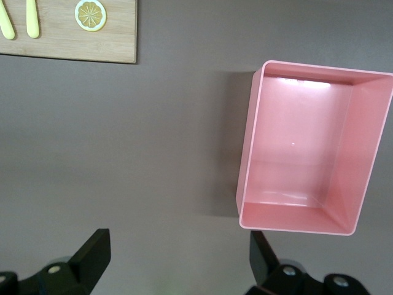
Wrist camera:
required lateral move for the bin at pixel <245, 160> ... right
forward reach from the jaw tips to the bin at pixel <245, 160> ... 30.8 cm
